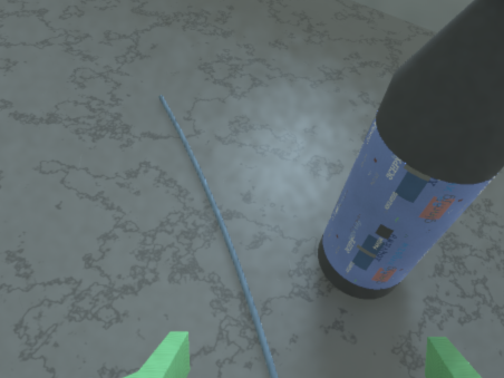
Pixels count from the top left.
<question>What is the lateral distance, with direction, from the gripper tips to the bottle?</question>
<answer>Approximately 51 mm right.</answer>
<question>How far is the surface at <2, 210> displaced vertically from the end effector's aim, in the end effector frame?</question>
<answer>A correction of 41 mm up.</answer>
<question>How far is the surface at <272, 59> from the end effector fingertips?</question>
<answer>About 311 mm from the surface at <272, 59>.</answer>
<question>need to line the fingers up with the surface at <2, 210>, which way, left or right?</question>
<answer>Left!</answer>
<question>How far in front of the end effector tip, along its axis, is the surface at <2, 210>?</question>
<answer>81 mm.</answer>
